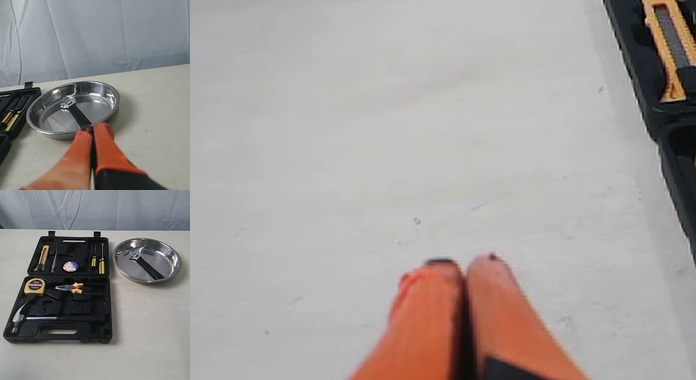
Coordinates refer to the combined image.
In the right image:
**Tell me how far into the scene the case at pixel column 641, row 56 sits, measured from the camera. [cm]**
48.9

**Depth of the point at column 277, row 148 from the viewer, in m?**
0.482

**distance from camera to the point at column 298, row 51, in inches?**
23.2

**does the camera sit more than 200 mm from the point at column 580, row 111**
yep

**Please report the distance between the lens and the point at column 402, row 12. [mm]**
633

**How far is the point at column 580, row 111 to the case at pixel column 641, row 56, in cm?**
5.9

